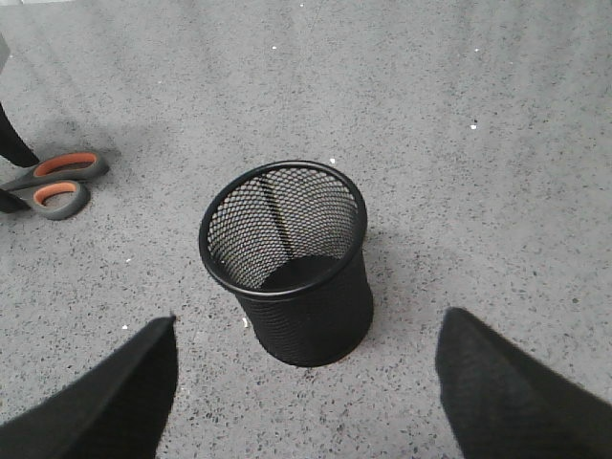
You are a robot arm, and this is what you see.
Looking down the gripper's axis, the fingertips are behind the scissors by 321 mm.
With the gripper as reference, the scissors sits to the left.
